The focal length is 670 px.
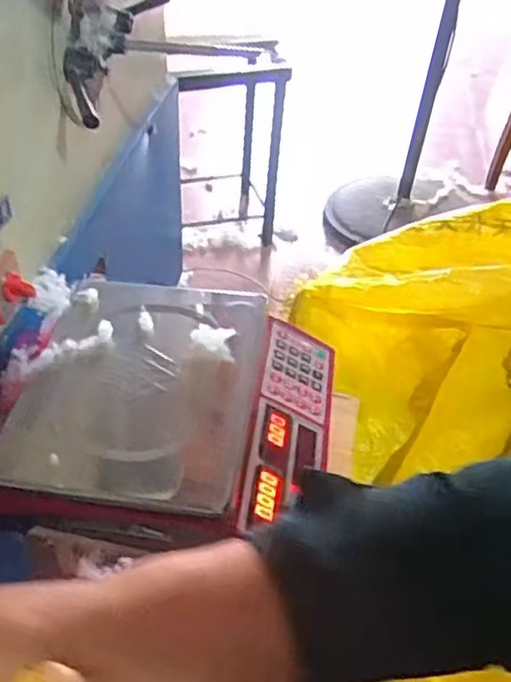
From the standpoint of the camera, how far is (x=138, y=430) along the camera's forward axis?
612 millimetres

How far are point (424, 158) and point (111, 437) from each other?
2.149 metres

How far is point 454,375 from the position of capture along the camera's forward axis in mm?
1386

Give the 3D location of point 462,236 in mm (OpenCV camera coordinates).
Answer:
(443, -226, 1456)

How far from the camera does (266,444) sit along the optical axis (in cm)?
66.0

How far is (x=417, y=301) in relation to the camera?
1.297 meters

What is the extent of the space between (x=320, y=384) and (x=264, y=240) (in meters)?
1.087

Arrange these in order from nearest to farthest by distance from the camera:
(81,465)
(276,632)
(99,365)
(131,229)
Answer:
(276,632) → (81,465) → (99,365) → (131,229)

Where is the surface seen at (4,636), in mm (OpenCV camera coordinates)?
(-94, 111, 246)

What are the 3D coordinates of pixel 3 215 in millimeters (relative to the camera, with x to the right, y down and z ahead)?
(-257, -128, 663)

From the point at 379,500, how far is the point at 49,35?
0.616m

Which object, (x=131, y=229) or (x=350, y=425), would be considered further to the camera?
(x=131, y=229)

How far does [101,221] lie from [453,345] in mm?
864

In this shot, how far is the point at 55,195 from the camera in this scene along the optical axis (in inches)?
31.42

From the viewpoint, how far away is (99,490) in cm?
56.7

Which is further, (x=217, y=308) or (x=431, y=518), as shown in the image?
(x=217, y=308)

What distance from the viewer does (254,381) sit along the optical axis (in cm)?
70.3

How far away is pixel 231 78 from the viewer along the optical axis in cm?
145.1

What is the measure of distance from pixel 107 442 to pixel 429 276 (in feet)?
2.917

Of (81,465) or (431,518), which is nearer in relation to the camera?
(431,518)

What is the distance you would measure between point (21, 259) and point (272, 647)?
1.865ft

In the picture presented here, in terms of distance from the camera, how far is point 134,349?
698 millimetres

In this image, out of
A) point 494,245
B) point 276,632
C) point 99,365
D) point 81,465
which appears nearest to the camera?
point 276,632
